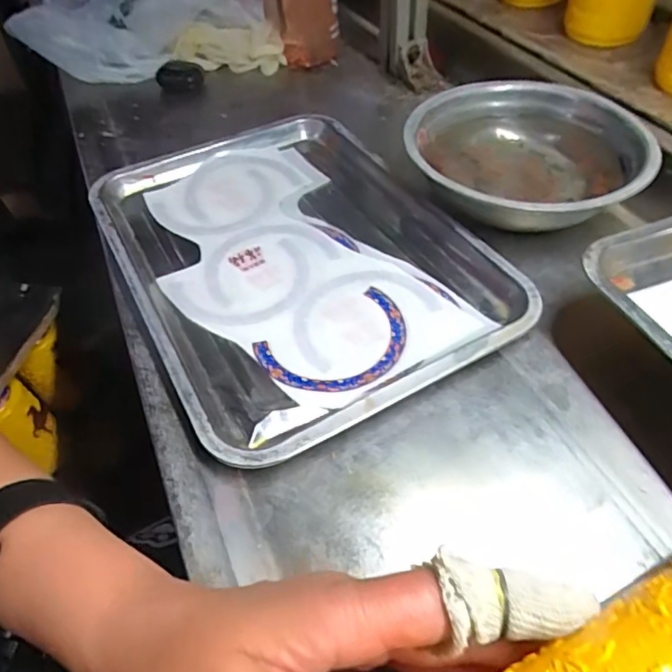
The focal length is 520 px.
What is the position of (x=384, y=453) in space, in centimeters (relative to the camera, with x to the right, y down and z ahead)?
(3.0, 7.4, 33.0)

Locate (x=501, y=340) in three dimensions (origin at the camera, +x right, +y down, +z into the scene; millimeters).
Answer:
(114, 3, 363)

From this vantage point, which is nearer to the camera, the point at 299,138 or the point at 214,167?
the point at 214,167

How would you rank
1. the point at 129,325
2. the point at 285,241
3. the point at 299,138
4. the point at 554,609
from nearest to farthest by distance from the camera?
the point at 554,609
the point at 129,325
the point at 285,241
the point at 299,138

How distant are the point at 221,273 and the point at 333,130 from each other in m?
0.264

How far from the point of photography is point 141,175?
523mm

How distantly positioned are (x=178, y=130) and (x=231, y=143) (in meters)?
0.144

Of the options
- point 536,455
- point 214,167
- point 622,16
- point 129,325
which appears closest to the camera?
point 536,455

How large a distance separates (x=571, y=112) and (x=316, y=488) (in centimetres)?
43.8

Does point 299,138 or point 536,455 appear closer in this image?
point 536,455

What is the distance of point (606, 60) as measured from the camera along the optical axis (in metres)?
0.679

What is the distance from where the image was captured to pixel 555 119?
0.520 meters

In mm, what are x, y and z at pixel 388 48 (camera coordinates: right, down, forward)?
(74, -407, 740)

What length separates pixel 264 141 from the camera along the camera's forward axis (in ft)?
1.911

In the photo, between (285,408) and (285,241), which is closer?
(285,408)

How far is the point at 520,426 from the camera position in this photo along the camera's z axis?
343 millimetres

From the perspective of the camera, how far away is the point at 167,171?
53.7cm

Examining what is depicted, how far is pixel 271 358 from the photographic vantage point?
1.235 ft

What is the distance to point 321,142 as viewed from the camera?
0.606 m

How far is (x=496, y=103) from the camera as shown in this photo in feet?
1.828

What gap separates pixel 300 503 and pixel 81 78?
26.40 inches

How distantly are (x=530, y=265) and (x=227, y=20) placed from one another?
2.361ft

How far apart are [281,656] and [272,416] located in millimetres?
183
